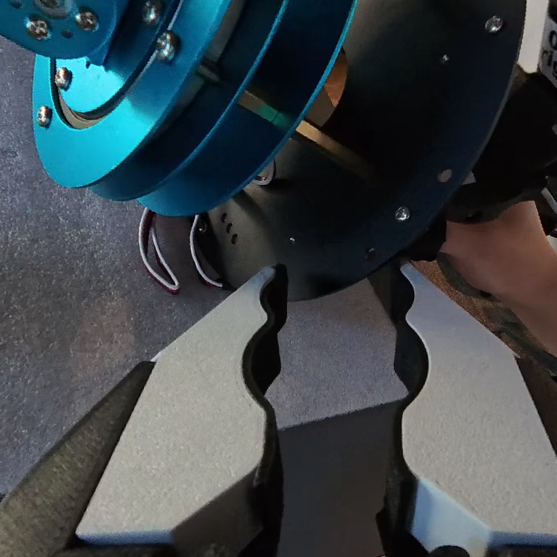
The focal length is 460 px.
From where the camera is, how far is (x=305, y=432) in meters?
0.166

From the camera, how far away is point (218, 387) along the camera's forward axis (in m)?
0.089

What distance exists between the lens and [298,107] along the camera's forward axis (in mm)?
114

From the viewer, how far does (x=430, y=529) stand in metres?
0.066

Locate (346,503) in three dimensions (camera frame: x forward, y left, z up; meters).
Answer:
(0.154, -0.025, -0.079)

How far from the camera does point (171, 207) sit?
148 mm

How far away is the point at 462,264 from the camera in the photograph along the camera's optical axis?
0.830ft

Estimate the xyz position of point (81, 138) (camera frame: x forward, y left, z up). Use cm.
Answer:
(13.3, 5.0, 3.6)

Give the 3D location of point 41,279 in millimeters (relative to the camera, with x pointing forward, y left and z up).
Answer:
(172, 79, -1)

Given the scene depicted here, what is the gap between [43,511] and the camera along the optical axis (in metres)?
0.070

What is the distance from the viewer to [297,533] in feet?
0.468

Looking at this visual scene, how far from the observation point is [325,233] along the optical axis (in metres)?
0.157
